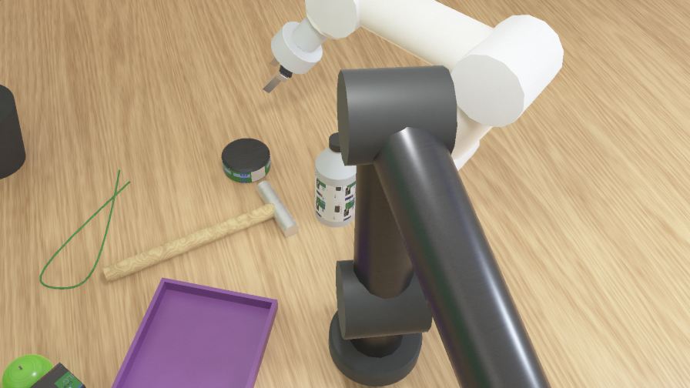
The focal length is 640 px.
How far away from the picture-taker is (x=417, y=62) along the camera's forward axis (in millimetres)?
1370

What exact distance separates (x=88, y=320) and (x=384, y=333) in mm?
442

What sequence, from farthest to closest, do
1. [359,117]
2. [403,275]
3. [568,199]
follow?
[568,199] → [403,275] → [359,117]

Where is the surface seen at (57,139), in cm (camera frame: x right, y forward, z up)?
(-52.7, 117.0, 9.9)

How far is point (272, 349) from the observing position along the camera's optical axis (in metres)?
0.91

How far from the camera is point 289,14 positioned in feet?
4.82

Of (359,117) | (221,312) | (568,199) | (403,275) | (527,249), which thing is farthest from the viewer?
(568,199)

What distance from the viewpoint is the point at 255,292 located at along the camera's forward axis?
97.4cm

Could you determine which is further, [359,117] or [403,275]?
[403,275]

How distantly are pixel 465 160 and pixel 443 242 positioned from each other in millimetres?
403

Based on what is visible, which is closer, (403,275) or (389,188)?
(389,188)

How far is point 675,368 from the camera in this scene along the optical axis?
92.2 cm

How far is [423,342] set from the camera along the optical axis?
931mm

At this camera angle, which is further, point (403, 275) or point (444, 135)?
point (403, 275)

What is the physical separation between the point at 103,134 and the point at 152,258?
1.080ft

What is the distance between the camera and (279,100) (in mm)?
1269

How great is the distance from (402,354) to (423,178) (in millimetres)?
354

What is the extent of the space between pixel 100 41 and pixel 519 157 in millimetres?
907

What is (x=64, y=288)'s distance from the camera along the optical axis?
0.96 metres

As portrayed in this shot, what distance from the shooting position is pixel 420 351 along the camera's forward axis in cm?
88.7

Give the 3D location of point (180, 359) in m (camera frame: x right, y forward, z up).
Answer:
(-0.230, 0.894, -0.231)

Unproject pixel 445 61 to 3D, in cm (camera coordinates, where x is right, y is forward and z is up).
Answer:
(13.2, 83.8, 17.4)

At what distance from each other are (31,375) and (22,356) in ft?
0.11
